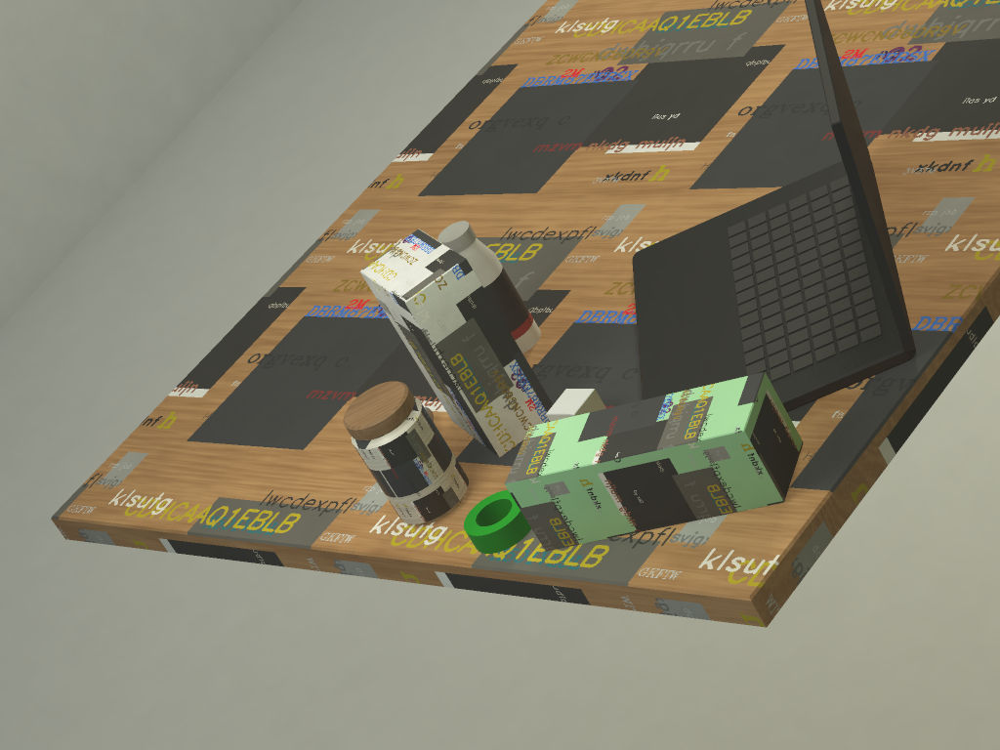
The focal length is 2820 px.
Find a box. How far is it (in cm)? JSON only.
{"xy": [655, 463], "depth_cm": 206.6}
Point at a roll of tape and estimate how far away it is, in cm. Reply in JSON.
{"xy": [496, 523], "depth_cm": 218.5}
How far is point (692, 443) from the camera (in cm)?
204.4
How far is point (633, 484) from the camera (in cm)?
208.6
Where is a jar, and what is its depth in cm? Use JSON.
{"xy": [405, 453], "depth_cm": 223.2}
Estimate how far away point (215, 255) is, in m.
4.851
